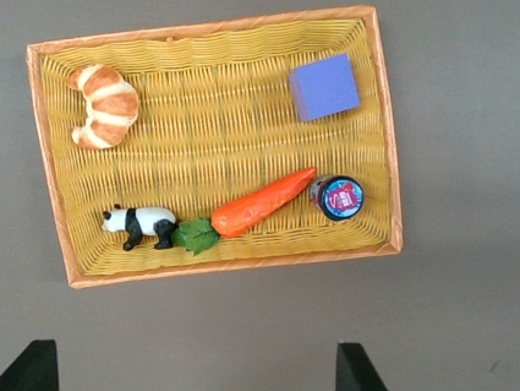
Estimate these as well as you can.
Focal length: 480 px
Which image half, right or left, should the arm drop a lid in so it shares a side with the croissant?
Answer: left
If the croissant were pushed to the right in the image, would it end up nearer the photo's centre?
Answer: yes
